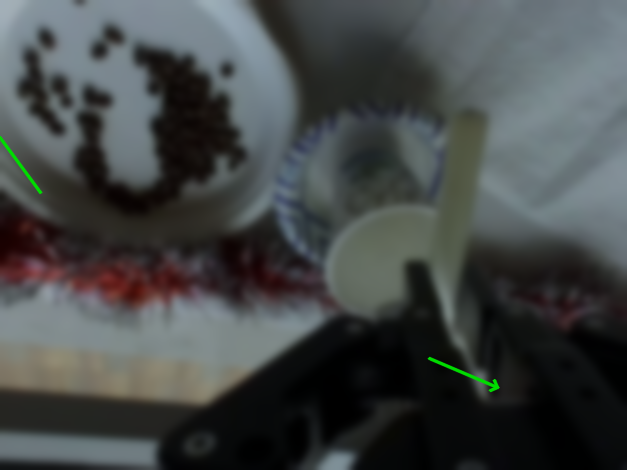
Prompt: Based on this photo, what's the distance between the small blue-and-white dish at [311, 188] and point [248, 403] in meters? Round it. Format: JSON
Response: {"answer_m": 0.29}

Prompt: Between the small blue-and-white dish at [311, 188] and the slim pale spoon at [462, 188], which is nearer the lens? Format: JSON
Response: {"answer": "slim pale spoon"}

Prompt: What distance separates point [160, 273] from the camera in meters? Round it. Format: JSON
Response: {"answer_m": 0.38}

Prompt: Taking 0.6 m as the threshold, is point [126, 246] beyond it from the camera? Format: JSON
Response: {"answer": false}

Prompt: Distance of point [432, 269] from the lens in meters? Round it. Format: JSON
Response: {"answer_m": 0.16}

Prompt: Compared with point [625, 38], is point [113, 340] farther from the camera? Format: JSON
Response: {"answer": true}

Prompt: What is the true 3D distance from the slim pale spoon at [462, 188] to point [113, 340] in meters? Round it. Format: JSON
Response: {"answer_m": 0.42}

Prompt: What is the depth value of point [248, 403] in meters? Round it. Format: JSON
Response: {"answer_m": 0.10}

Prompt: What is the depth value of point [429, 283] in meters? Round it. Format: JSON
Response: {"answer_m": 0.15}

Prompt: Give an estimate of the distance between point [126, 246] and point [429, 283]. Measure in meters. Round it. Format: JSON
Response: {"answer_m": 0.29}

